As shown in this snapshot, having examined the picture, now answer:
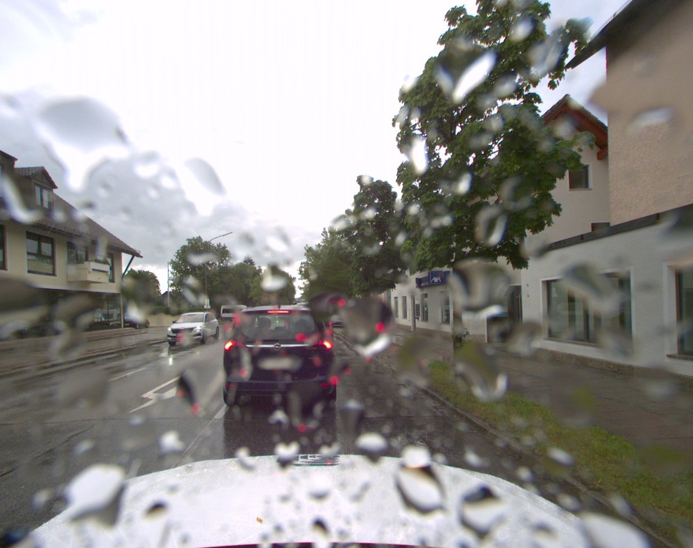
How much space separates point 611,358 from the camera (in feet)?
28.3

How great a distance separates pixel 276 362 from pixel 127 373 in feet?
20.3

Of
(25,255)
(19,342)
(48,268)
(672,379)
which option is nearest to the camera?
(672,379)

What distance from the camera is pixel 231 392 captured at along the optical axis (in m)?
5.27

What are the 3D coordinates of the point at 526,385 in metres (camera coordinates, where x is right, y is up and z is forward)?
(3.32, -2.09, 7.46)

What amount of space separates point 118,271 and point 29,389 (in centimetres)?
2266

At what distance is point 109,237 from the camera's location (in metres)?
27.5

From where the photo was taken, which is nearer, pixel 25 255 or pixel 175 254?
pixel 25 255

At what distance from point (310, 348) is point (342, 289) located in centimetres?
4018

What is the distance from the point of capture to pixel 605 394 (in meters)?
6.47

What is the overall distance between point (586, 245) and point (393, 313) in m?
23.0

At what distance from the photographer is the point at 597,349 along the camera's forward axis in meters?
9.04

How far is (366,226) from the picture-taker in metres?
18.8

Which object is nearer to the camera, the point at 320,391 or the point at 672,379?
the point at 320,391

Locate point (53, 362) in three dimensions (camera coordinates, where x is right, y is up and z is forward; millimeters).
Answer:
(-9852, -2883, 11601)

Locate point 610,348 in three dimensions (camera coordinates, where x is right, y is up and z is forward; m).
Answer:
(5.51, -1.60, 8.69)

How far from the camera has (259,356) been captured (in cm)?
536

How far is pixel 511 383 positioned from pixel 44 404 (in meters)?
8.70

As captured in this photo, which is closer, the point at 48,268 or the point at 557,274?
the point at 557,274

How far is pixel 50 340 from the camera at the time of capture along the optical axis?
17.8 meters

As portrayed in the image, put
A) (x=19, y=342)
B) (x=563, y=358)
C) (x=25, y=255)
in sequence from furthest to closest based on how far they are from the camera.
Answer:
(x=25, y=255) > (x=19, y=342) > (x=563, y=358)

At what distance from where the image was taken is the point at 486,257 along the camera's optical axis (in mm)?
7388

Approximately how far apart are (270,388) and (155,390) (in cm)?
319
